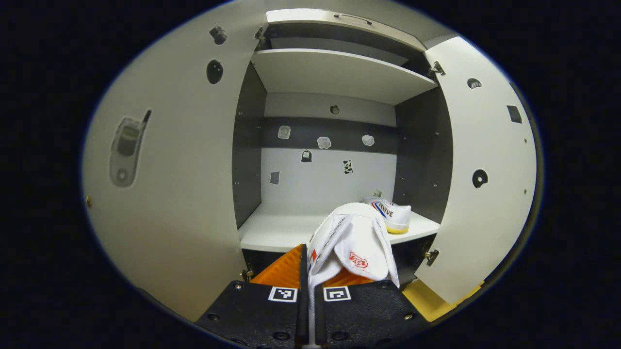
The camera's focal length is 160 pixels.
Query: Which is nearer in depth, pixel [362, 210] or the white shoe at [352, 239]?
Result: The white shoe at [352, 239] is in front.
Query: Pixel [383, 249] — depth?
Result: Estimated at 111 millimeters.
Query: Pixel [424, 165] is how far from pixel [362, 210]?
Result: Estimated: 364 millimeters.
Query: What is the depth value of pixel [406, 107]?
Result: Close to 430 millimeters.
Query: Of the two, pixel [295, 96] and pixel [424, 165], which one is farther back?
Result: Farther: pixel [295, 96]
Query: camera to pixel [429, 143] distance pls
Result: It's roughly 343 millimeters from the lens.
